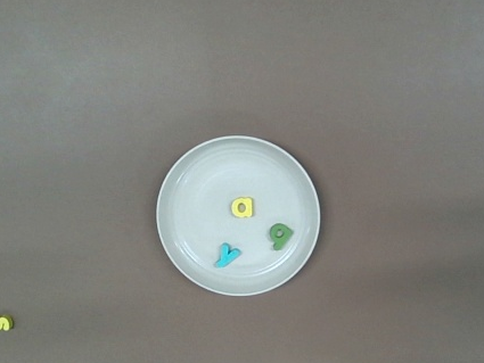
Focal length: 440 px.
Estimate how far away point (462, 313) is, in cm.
59.1
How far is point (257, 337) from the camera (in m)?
0.605
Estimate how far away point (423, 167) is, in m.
0.543
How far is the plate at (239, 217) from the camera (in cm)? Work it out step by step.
Actual size ≈ 19.9 cm
Edge pixels: (156, 215), (319, 215)
Size in pixels = 319 - 156 = 163 px
Depth = focal length · actual size / size in pixels = 440 · 19.9 / 163 = 53.7 cm
